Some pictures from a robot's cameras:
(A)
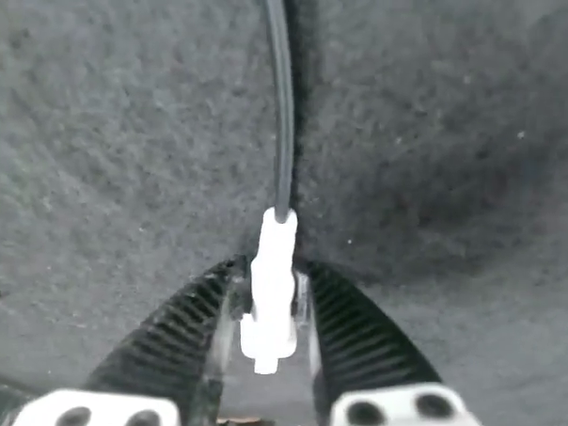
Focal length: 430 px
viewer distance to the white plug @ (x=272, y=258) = 11.0 centimetres
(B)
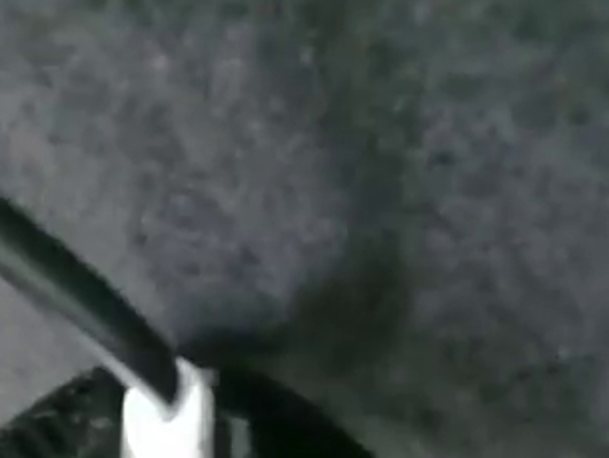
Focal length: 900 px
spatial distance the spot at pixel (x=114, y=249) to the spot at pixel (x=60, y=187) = 1.1 centimetres
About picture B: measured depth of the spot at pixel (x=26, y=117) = 10.0 centimetres
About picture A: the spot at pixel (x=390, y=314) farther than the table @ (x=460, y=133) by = 4.7 centimetres
